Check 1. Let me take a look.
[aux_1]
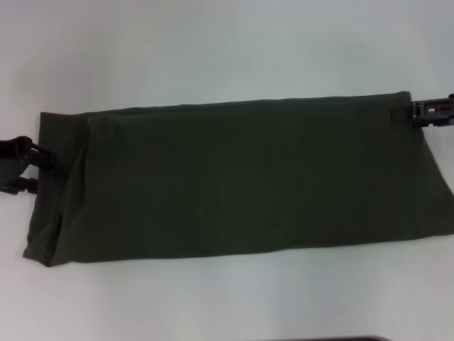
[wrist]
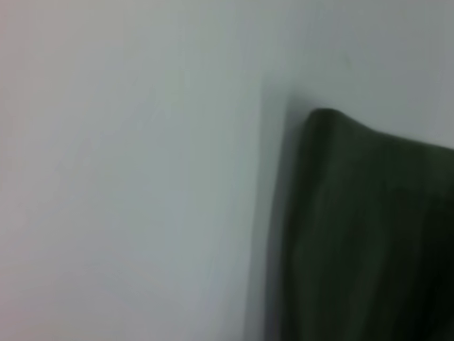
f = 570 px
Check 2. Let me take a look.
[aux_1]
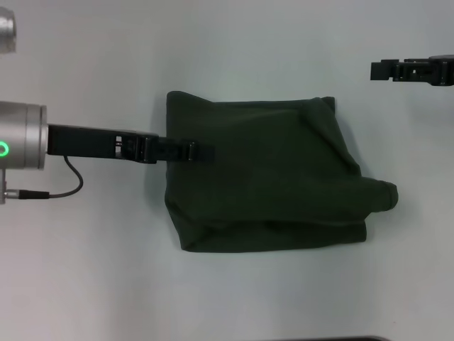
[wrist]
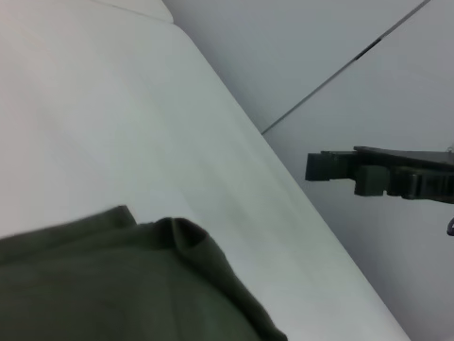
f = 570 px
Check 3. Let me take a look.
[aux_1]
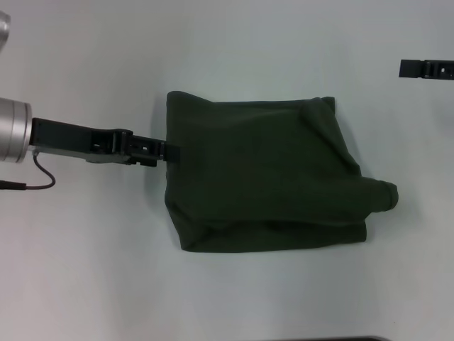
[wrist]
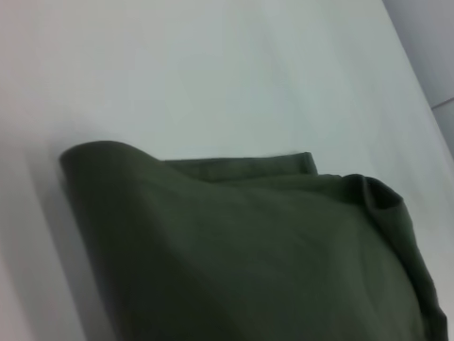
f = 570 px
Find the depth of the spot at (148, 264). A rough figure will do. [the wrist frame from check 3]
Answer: I'd say 22cm.
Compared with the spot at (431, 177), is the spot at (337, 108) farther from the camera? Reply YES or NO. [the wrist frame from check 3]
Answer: NO.
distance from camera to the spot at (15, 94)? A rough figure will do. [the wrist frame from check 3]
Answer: Roughly 25cm from the viewpoint.
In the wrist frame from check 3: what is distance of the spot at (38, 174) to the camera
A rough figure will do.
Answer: Somewhere near 24cm.
